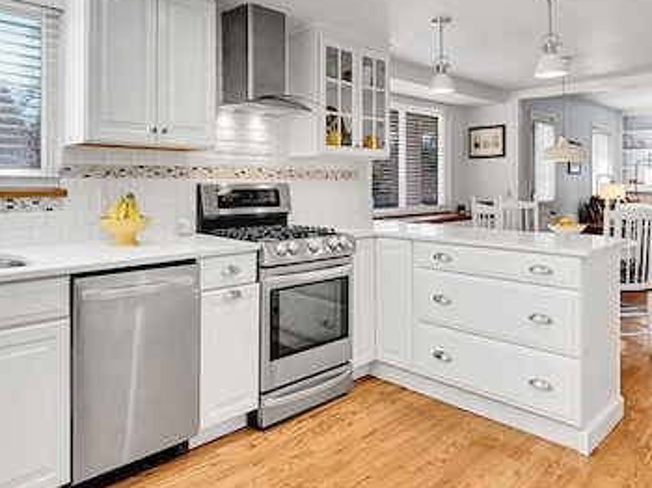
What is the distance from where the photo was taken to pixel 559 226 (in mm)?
4776

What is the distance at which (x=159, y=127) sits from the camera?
8.78 ft

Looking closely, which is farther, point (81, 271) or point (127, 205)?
point (127, 205)

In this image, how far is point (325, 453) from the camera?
264cm

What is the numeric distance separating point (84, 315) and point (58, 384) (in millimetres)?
265

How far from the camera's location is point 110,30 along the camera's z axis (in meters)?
2.44

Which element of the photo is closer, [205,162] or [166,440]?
[166,440]

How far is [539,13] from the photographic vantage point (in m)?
3.56

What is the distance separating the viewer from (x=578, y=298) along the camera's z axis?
2.66 m

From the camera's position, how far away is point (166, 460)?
2.48 meters

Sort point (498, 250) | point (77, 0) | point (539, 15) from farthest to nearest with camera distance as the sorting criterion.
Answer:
point (539, 15) → point (498, 250) → point (77, 0)

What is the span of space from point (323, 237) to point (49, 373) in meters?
1.54

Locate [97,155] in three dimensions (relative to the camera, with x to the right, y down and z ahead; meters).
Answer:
(-1.23, -0.48, 2.74)

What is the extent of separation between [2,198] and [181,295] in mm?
986

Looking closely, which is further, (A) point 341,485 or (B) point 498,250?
(B) point 498,250

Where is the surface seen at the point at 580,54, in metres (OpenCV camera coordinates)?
(2.13, -1.63, 4.70)

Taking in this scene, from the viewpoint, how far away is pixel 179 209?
3117 millimetres

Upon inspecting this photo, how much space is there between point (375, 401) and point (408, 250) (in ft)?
2.89

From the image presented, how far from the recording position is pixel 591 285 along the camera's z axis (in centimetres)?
273

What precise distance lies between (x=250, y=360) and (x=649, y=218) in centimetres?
334

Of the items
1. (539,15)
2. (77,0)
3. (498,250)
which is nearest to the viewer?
(77,0)

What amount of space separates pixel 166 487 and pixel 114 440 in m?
0.29

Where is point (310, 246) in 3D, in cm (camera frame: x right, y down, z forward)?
(-10, 0, 292)
